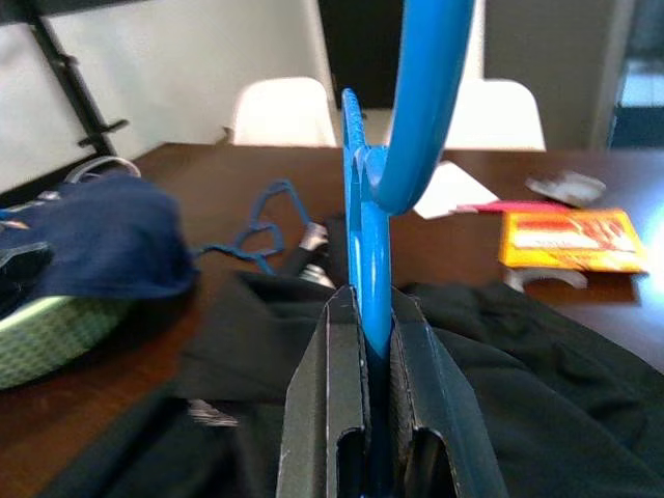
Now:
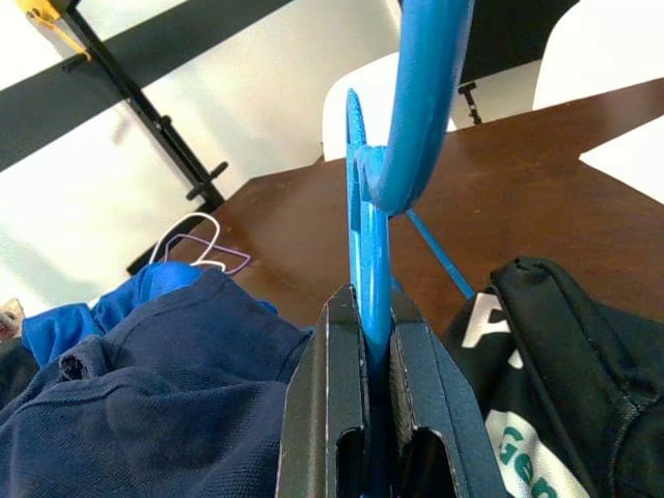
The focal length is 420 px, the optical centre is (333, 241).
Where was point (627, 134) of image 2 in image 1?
hidden
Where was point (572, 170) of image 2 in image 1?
hidden
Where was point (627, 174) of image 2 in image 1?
hidden
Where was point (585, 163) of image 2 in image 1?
hidden
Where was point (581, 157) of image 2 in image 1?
hidden
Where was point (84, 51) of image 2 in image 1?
out of view
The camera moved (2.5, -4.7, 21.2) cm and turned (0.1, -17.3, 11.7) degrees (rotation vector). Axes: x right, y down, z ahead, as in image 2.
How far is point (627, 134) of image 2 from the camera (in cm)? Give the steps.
In image 1: hidden, so can't triangulate
Depth by eye ≈ 35.9 cm
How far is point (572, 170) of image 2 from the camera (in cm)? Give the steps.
In image 1: hidden, so can't triangulate
Depth by eye ≈ 36.0 cm
